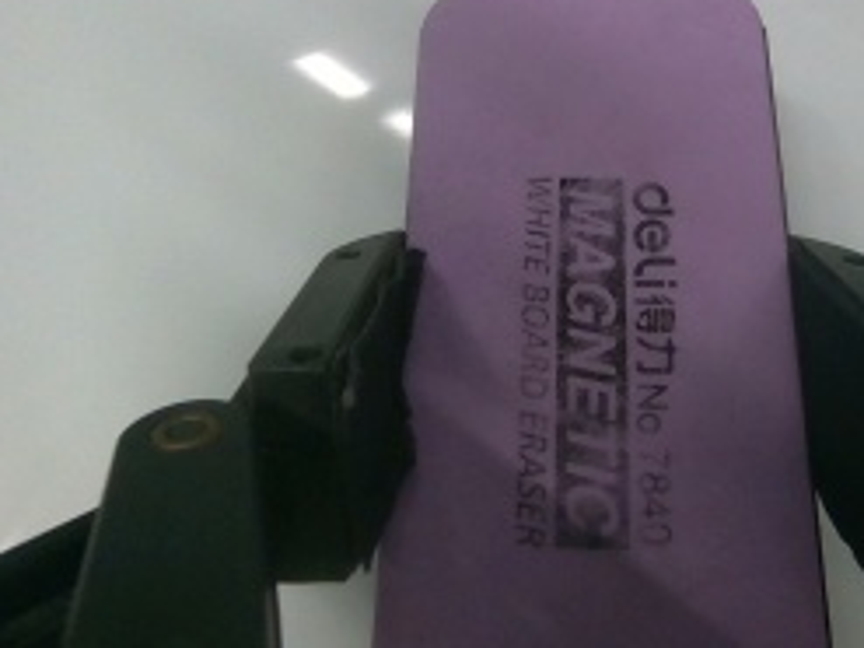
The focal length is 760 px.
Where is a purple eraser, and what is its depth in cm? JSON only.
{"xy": [603, 551], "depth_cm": 7.6}
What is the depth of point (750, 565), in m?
0.07
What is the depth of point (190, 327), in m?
0.12
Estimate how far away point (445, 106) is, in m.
0.09
